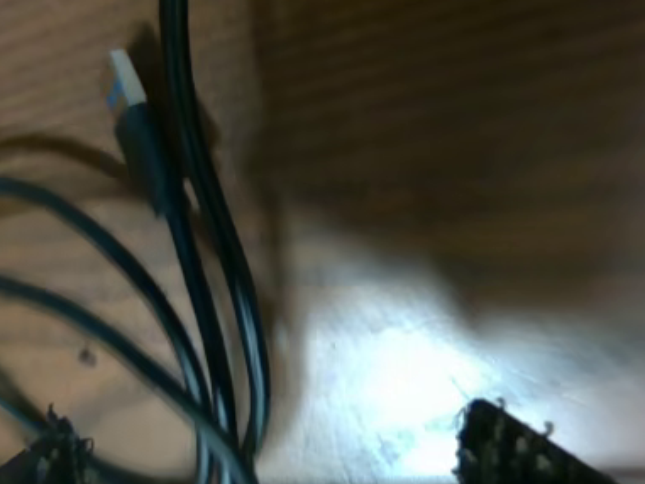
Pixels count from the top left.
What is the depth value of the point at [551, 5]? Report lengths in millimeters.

Approx. 104 mm.

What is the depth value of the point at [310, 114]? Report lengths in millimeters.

Approx. 117 mm.

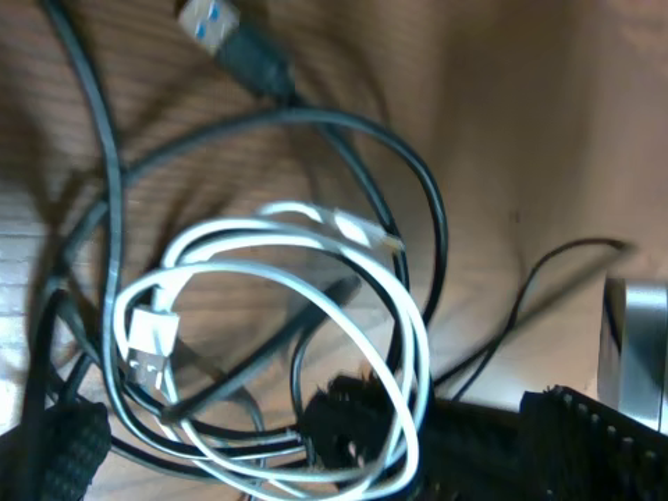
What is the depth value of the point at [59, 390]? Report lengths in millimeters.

Approx. 140 mm.

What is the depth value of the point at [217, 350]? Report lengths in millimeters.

Approx. 185 mm.

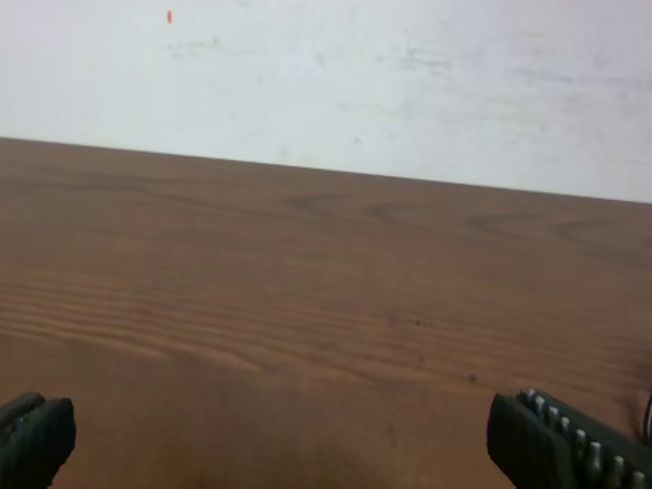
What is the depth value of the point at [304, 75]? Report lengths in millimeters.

Approx. 567 mm.

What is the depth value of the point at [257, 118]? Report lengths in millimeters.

Approx. 593 mm.

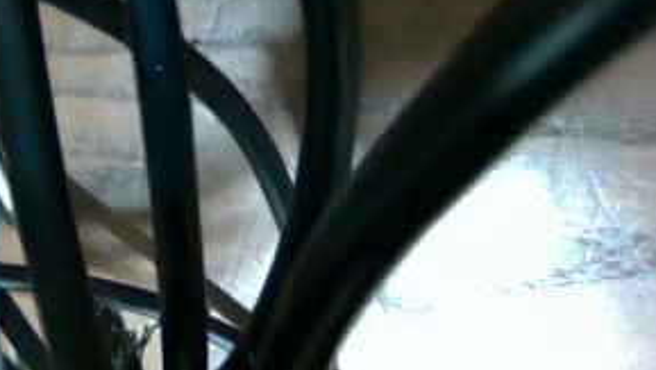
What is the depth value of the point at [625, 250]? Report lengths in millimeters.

Approx. 121 mm.

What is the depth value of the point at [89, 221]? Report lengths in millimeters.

Approx. 139 mm.

